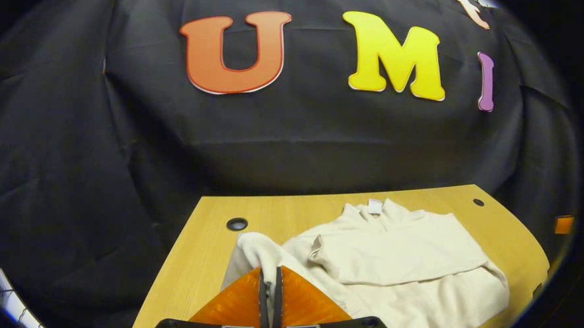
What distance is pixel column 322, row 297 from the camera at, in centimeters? Maybe 8.8 cm.
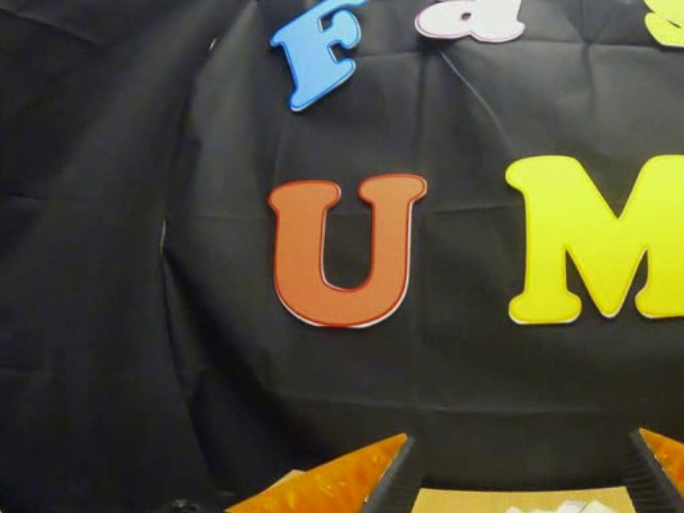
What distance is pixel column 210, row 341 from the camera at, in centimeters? Maybe 83.7 cm.
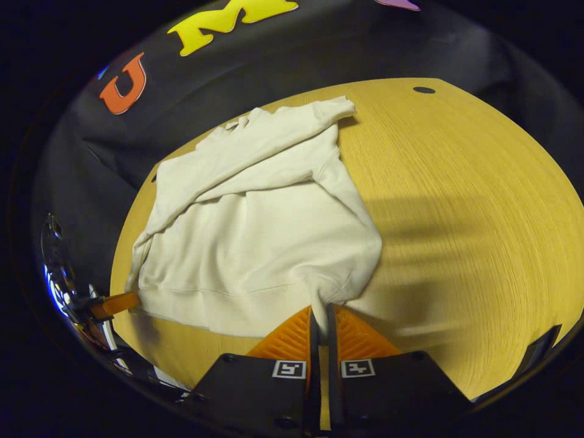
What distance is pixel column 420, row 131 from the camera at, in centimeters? Maybe 21.3 cm.
